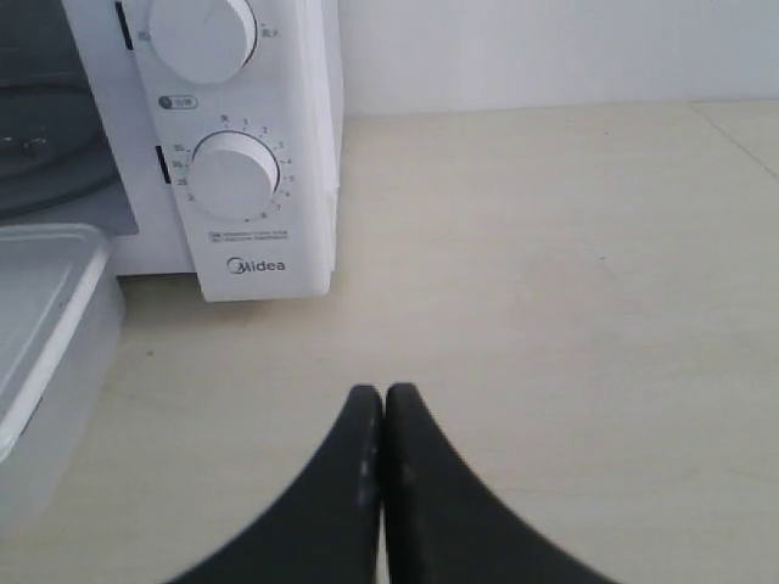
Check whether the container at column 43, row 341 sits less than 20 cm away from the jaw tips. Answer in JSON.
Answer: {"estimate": false}
